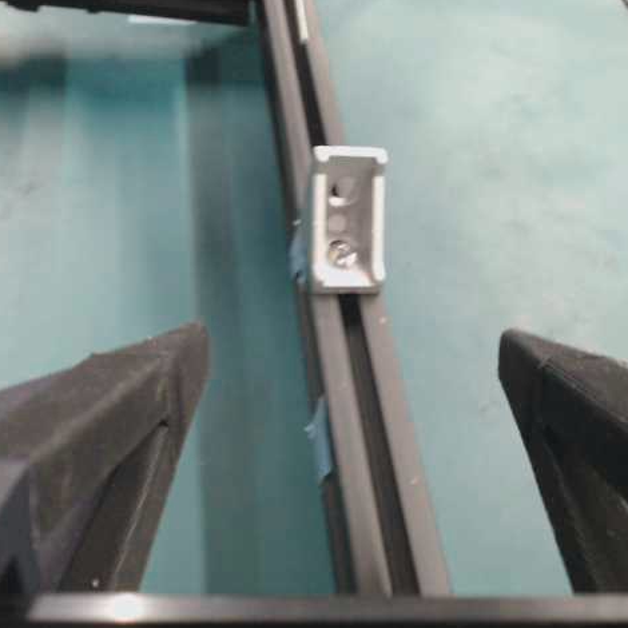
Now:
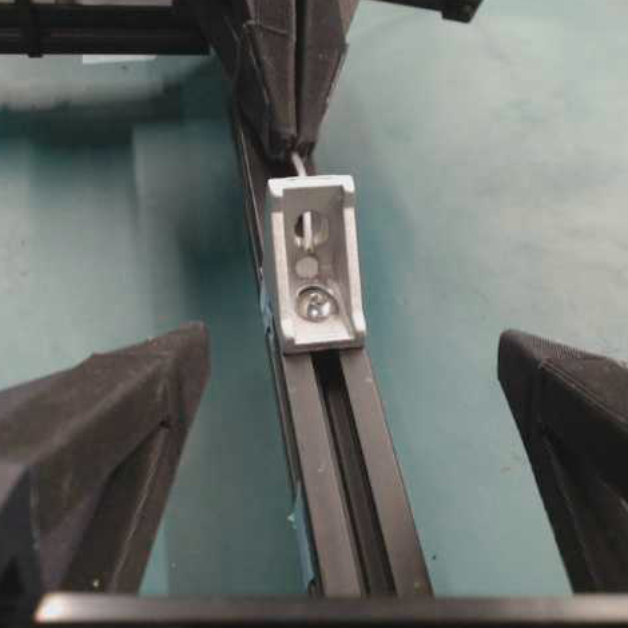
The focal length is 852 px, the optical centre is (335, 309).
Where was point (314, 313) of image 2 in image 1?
[340, 262]
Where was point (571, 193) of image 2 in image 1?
[558, 182]
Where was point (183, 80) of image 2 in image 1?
[219, 45]
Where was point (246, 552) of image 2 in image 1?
[267, 455]
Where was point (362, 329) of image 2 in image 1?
[381, 278]
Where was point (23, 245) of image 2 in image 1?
[77, 182]
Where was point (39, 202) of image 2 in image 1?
[90, 145]
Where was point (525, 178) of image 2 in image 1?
[519, 165]
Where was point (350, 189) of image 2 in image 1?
[383, 160]
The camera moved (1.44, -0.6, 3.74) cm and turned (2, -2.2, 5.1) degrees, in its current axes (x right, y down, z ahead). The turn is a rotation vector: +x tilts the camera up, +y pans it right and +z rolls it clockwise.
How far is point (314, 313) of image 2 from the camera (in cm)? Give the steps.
Same point in image 1: (340, 262)
Lens distortion: small
Corrected for the turn = (340, 262) rotated by (-2, 2.2, -5.1) degrees = (370, 290)
Parallax in x = 370 - 314 = 56 px
Pixels from centre = 370 - 335 = 35 px
Depth = (focal length * move right - pixels from centre * move ahead) / parallax = (852 * 1.44 - 35 * 3.74) / 56 = (1226.88 - 130.9) / 56 = 1095.98 / 56 = 19.6 cm
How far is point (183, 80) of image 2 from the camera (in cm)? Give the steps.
Same point in image 1: (219, 45)
Lens distortion: small
Corrected for the turn = (219, 45) rotated by (-2, 2.2, -5.1) degrees = (232, 88)
Parallax in x = 232 - 183 = 49 px
Pixels from centre = 232 - 335 = -103 px
Depth = (focal length * move right - pixels from centre * move ahead) / parallax = (852 * 1.44 - (-103) * 3.74) / 49 = (1226.88 - (-385.22)) / 49 = 1612.1 / 49 = 32.9 cm
